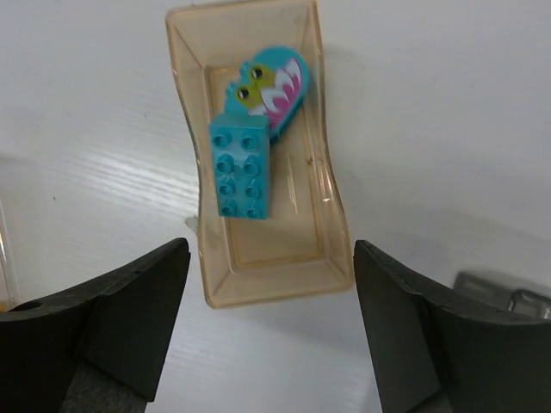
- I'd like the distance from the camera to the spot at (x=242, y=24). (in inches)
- ~7.4in
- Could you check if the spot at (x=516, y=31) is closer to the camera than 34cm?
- Yes
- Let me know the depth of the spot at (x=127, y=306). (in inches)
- ~3.6in
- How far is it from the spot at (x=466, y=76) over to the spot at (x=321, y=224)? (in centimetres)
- ~14.8cm
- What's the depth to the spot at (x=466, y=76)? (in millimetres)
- ~238mm
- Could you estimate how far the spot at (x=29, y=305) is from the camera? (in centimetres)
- ~7.7cm
